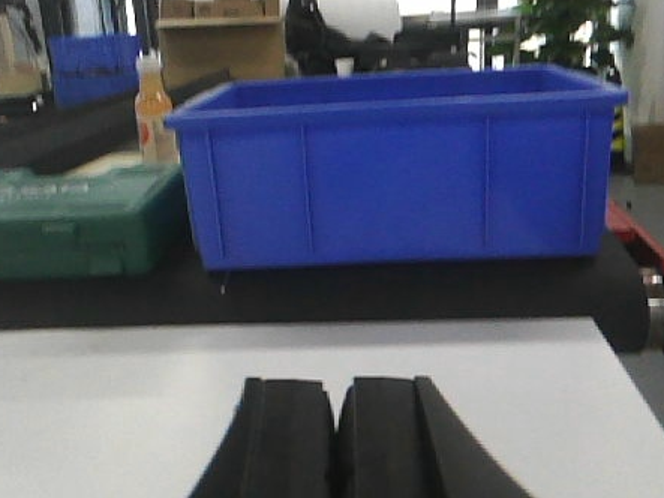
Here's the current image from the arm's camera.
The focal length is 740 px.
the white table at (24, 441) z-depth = 602 mm.
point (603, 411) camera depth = 581 mm.
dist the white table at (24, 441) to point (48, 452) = 31 mm.
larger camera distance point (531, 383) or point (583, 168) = Point (583, 168).
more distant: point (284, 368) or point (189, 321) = Point (189, 321).
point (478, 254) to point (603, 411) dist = 261 mm.
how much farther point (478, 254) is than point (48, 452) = 221 mm.
